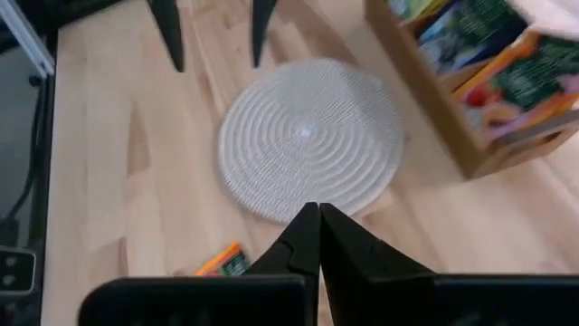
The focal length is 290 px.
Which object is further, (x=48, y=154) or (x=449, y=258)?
(x=48, y=154)

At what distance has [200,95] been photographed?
0.372 m

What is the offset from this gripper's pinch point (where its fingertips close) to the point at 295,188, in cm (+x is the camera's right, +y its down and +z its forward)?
(-0.8, 0.6, 17.6)

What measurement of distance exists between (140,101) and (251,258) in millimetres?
265

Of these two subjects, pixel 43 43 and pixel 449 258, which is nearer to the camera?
pixel 449 258

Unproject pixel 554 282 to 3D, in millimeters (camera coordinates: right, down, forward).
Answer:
(31, 14, 35)

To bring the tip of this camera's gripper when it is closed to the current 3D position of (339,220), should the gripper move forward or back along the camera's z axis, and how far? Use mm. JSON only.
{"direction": "back", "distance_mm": 22}

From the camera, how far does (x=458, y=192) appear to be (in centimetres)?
25.8

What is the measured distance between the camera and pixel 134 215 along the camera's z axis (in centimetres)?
31.4

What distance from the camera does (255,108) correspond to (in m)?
0.340

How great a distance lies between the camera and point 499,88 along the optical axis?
0.243 metres

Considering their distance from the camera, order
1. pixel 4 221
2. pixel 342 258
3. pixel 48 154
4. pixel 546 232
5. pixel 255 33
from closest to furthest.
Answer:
pixel 342 258
pixel 255 33
pixel 546 232
pixel 4 221
pixel 48 154

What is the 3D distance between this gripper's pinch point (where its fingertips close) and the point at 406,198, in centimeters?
18.1

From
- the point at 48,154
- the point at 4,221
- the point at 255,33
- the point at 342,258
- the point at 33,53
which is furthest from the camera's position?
the point at 33,53

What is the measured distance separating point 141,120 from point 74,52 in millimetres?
221

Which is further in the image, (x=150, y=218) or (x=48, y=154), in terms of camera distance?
(x=48, y=154)

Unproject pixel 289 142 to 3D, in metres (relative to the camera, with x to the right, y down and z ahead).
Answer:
(-0.004, -0.022, 0.310)

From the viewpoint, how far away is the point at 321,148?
30.0 cm

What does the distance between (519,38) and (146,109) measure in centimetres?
40.6

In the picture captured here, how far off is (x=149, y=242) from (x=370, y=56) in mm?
317

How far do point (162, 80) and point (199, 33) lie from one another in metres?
0.092

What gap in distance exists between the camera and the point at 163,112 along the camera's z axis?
371mm

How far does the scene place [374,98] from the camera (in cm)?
31.4

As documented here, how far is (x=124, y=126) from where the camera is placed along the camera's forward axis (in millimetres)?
375

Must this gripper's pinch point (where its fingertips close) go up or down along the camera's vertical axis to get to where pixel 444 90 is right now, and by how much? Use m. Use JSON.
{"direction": "up", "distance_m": 0.082}

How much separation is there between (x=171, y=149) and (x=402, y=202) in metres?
0.259

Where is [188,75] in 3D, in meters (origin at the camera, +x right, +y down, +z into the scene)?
(-0.140, -0.118, 0.392)
